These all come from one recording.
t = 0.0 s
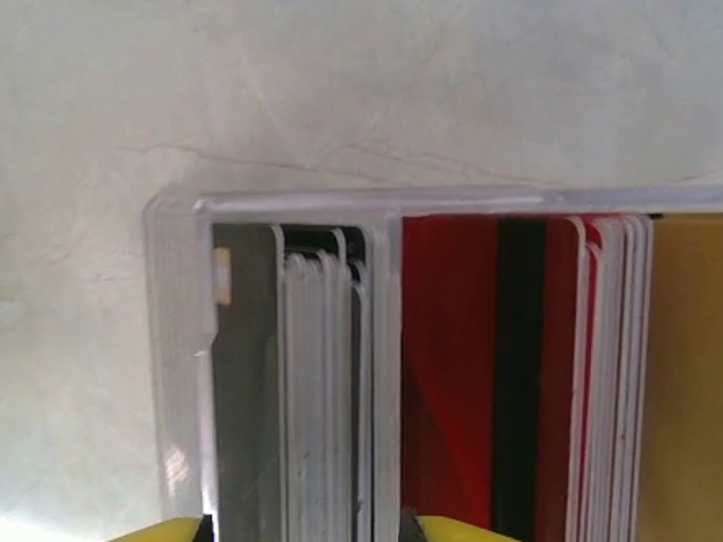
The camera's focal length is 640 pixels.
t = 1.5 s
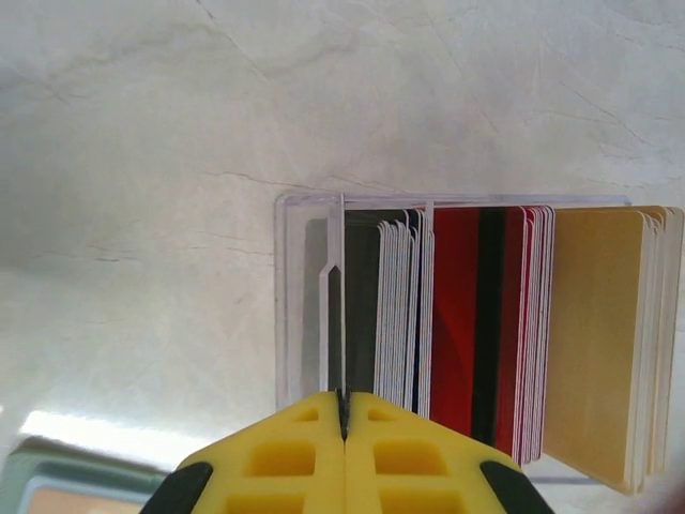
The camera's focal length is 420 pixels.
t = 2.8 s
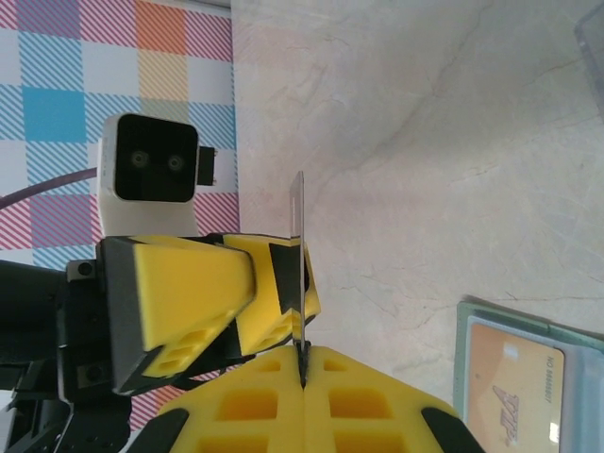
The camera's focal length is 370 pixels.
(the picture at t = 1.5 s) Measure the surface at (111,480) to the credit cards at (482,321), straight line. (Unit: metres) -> 0.17 meters.
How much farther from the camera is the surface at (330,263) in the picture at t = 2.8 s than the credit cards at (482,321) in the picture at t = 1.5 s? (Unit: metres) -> 0.27 meters.
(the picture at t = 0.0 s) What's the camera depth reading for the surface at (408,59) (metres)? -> 0.16 meters.
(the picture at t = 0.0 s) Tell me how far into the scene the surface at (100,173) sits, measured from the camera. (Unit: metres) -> 0.15 meters.
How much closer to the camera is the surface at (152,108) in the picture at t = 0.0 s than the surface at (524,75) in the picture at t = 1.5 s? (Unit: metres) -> 0.05 meters.
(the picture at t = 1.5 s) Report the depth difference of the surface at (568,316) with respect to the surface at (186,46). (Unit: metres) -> -0.03 meters.
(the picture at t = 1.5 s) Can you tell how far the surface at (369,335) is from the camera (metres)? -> 0.14 meters.
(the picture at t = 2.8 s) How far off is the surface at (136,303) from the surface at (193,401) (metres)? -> 0.06 meters.
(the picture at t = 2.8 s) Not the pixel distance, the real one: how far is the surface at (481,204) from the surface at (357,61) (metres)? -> 0.19 meters.
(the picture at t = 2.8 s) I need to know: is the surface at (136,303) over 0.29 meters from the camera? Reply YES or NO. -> NO.
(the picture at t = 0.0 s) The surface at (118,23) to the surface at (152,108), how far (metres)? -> 0.02 meters.
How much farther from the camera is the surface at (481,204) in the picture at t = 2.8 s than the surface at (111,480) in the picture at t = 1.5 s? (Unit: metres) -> 0.05 meters.
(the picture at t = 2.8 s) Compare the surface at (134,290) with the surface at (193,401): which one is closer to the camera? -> The surface at (193,401).
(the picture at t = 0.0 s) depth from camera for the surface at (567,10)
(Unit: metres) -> 0.16 meters.
